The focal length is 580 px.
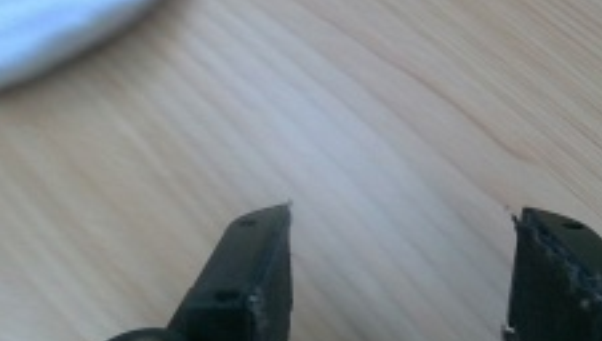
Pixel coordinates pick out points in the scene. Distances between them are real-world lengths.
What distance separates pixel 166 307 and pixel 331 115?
2.77 inches

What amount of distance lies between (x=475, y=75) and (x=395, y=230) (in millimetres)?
58

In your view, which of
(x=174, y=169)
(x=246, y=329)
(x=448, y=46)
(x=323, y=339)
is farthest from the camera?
(x=448, y=46)

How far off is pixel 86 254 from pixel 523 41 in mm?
144

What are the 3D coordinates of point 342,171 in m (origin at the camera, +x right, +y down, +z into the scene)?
(0.012, 0.001, 0.161)

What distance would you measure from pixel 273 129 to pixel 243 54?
1.08 inches

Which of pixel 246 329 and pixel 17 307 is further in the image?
pixel 17 307

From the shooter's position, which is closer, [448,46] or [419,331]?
[419,331]

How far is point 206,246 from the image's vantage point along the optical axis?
151mm

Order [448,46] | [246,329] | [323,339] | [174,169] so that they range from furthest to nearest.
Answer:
[448,46]
[174,169]
[323,339]
[246,329]

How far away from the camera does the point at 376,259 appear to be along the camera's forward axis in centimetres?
14.9

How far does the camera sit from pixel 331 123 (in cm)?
16.9

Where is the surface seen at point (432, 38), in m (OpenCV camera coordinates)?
(0.042, -0.041, 0.184)

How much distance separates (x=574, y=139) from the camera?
16.7 cm

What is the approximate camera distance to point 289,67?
0.178 m

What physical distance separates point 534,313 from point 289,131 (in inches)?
3.75

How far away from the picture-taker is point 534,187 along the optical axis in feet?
0.523

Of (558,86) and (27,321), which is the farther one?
(558,86)

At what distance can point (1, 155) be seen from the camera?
0.535 ft

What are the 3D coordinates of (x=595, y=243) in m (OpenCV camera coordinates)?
(0.044, 0.011, 0.084)

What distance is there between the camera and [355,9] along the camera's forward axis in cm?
18.9

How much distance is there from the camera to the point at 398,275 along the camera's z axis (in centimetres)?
14.7

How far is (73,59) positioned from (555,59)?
0.480 feet
